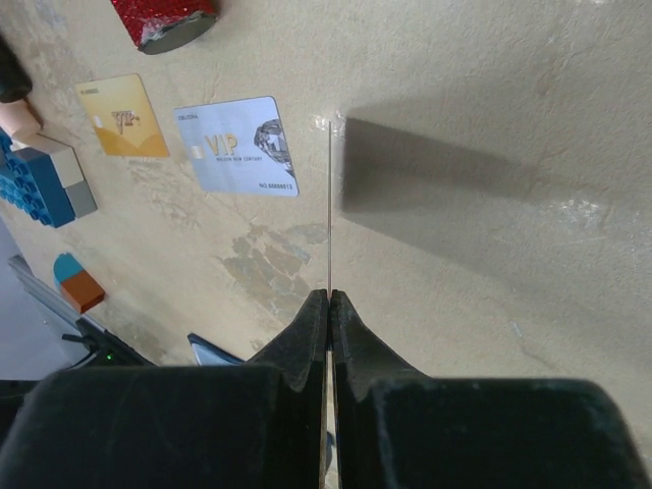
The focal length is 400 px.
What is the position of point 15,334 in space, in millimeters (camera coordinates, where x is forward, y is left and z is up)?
(726, 584, -154)

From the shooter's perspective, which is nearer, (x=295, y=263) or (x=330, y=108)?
(x=330, y=108)

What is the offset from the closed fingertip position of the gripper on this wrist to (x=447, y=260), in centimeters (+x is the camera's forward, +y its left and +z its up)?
(3.8, -5.5, 1.3)

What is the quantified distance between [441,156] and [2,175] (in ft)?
1.321

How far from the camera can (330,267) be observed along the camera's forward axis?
0.774 feet

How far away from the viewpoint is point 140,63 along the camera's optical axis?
236mm

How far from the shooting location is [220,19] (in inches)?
7.37

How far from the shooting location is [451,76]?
0.145 metres

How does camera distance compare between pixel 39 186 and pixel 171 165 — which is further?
pixel 39 186

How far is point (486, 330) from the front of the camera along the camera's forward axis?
0.197m

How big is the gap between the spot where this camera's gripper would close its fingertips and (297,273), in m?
0.109

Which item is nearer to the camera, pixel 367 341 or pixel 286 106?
pixel 367 341

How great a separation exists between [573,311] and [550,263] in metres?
0.024

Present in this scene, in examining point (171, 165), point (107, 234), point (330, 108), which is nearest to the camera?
point (330, 108)

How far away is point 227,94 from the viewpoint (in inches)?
8.26

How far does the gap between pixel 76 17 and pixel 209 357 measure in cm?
29.0

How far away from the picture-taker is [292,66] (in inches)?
7.07

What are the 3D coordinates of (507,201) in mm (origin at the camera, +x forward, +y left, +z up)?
(157, -69, 20)

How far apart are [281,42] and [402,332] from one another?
16.3 centimetres

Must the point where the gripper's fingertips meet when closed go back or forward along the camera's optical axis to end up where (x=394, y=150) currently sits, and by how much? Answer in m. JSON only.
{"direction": "forward", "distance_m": 0.024}

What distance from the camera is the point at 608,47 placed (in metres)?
0.117

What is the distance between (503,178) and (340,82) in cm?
7.8

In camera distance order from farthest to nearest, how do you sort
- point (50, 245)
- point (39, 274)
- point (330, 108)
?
point (39, 274) → point (50, 245) → point (330, 108)

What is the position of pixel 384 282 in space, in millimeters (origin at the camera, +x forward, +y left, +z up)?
(219, -27, -17)

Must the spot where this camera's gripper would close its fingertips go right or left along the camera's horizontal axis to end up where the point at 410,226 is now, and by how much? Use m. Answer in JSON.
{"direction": "right", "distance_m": 0.037}

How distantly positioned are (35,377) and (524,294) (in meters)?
0.925

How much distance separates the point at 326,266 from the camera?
23.8cm
